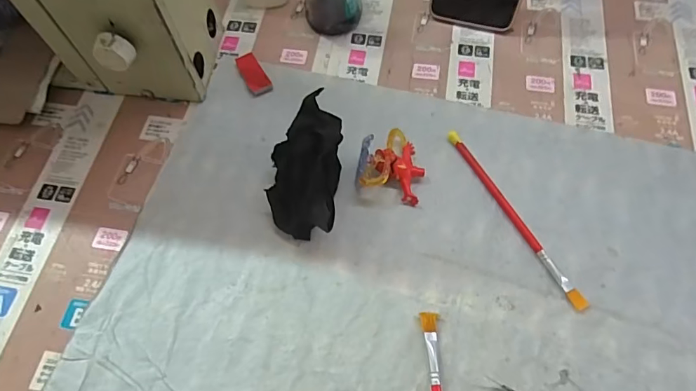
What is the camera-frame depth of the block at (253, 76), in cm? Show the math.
Edge pixels: (241, 55), (264, 93)
Actual size across the line of sight ≈ 3.8 cm
Size in the image = √((264 − 241)² + (93 − 55)²) = 44 px
Focal length ≈ 450 px
Depth = focal length × actual size / size in the image = 450 × 3.8 / 44 = 38.9 cm
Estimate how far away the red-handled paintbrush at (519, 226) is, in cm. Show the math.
Edge pixels: (448, 134), (585, 309)
Actual size across the line of sight ≈ 16.0 cm
Size in the image = √((585 − 448)² + (309 − 134)²) = 222 px
Depth = focal length × actual size / size in the image = 450 × 16.0 / 222 = 32.4 cm
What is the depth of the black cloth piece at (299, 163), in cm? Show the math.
Edge pixels: (317, 88), (297, 239)
Actual size across the line of sight ≈ 10.7 cm
Size in the image = √((317 − 297)² + (239 − 88)²) = 152 px
Depth = focal length × actual size / size in the image = 450 × 10.7 / 152 = 31.7 cm
